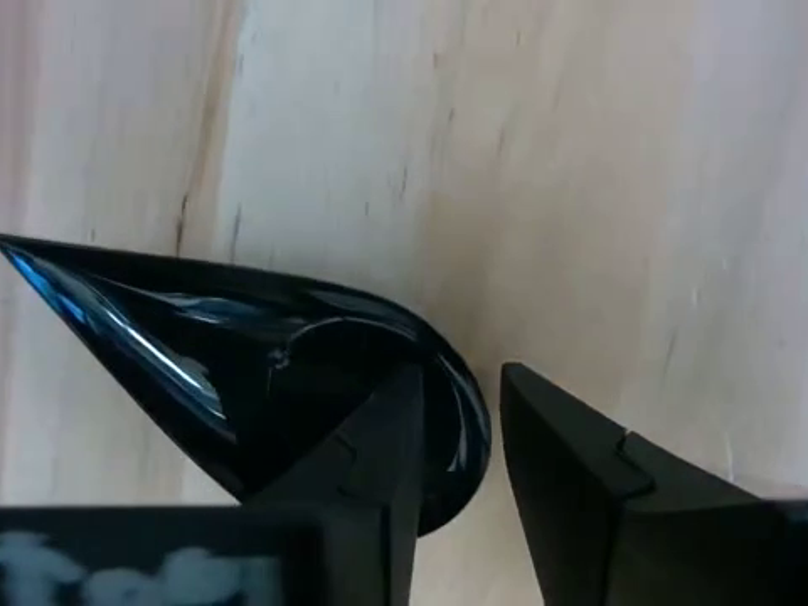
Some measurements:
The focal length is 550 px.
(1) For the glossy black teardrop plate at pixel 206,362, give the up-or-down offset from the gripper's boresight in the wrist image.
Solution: Up: 0.011 m.
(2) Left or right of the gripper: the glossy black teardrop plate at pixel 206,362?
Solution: Left.
